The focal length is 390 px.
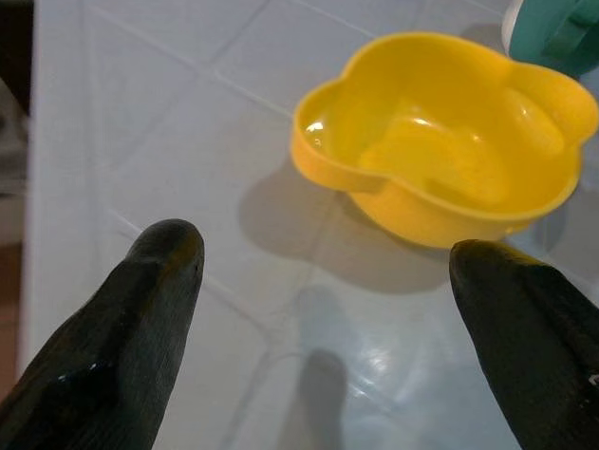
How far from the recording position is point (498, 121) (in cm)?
21.4

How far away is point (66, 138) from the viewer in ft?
0.684

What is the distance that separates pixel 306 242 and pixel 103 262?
9.5 cm

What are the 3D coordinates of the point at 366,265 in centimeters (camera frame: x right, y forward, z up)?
(3.4, 19.5, -2.0)

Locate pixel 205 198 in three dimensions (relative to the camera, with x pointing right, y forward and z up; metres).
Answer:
(-0.049, 0.201, 0.013)

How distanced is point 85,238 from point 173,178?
51 millimetres

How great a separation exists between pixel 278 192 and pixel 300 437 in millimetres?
117

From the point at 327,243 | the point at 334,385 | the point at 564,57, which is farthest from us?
the point at 564,57

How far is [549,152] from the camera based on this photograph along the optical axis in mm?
196

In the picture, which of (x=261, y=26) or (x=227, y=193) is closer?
(x=227, y=193)

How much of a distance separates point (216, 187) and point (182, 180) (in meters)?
0.018

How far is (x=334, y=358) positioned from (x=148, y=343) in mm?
116

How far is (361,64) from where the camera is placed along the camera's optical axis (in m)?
0.189

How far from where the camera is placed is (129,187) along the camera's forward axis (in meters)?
0.198

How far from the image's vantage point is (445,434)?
15.9cm

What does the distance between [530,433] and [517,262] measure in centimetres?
3.2

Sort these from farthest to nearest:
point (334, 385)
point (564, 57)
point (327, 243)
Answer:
point (564, 57), point (327, 243), point (334, 385)

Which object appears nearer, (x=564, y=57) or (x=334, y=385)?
(x=334, y=385)

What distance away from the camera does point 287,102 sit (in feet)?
0.803

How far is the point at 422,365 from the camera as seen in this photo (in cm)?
17.2

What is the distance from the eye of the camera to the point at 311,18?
0.963ft

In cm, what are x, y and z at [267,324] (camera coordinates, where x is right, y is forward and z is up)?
(-1.4, 17.2, -4.4)
